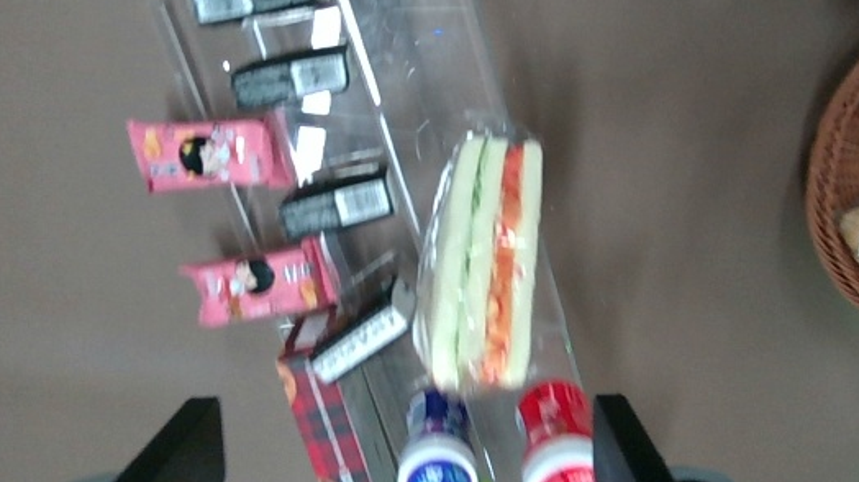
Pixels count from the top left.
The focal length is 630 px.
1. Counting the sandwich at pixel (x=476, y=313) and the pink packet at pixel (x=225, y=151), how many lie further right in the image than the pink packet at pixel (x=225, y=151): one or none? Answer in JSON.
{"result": "one"}
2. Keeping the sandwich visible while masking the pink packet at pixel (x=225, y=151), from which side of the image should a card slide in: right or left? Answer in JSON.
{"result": "left"}
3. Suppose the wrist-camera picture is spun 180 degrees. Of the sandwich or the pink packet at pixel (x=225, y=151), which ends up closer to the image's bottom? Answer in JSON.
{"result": "the pink packet"}
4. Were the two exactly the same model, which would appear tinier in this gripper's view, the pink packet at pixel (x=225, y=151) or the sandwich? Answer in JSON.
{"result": "the pink packet"}
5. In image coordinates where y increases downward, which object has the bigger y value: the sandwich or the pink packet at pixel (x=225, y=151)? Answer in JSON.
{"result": "the sandwich"}
